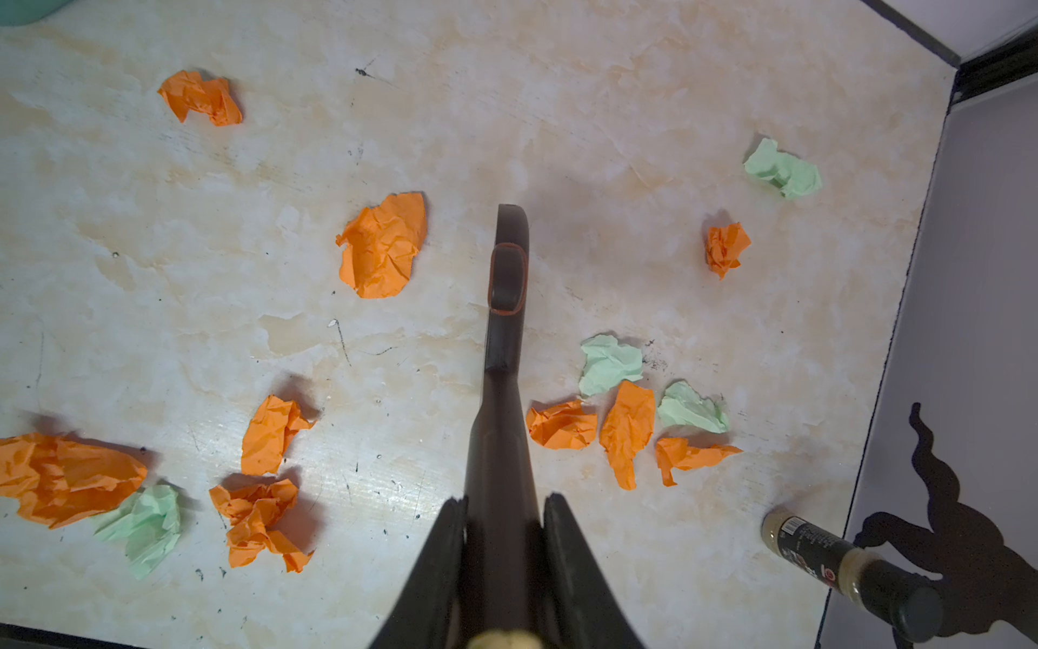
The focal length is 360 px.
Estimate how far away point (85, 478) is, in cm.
22.4
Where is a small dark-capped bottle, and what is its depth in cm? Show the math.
Pixel: (895, 593)
Edge pixels: (839, 592), (867, 550)
Span in the image = √((867 - 839)² + (592 - 550)²) = 50 px
True span ≈ 3.6 cm
Depth = focal length · true span / span in the image = 360 · 3.6 / 50 = 25.9 cm
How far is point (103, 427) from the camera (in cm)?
24.4
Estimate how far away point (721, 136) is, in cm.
34.3
